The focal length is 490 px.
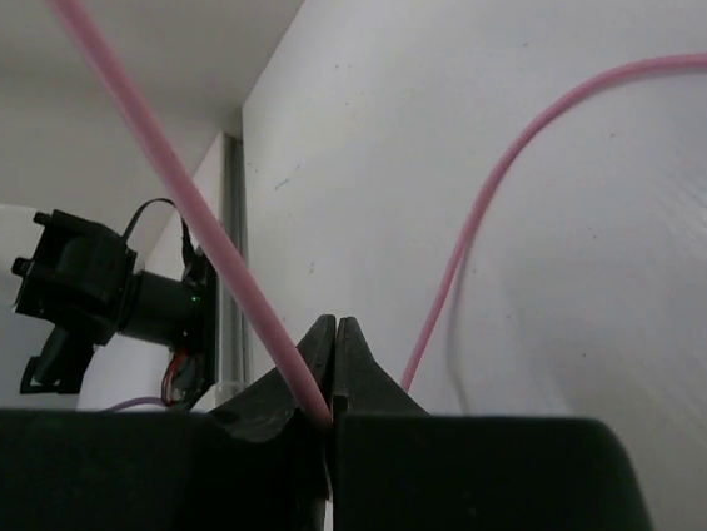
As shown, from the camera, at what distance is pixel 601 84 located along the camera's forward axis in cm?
18.1

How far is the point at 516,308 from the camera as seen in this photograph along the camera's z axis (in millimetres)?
180

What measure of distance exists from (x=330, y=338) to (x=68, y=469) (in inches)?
3.60

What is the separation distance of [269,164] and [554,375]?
0.37 metres

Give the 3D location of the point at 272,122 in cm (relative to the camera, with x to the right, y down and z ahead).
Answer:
(-8.4, -14.8, 50.6)

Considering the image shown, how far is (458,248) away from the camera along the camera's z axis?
0.706ft

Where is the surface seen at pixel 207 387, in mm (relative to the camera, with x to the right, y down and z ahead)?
(-116, 96, 388)

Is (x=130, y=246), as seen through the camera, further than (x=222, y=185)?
Yes

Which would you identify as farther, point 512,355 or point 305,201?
point 305,201

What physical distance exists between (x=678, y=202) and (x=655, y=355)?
0.05 metres

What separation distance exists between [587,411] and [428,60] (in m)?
0.22

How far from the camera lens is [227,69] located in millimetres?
609

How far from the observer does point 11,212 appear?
0.38 metres

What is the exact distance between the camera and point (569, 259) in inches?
6.61

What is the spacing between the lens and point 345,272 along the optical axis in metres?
0.29

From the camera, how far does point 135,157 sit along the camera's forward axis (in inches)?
26.11

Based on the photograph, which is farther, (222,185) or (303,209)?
(222,185)

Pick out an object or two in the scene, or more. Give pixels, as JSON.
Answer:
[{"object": "cable", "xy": [170, 179]}]
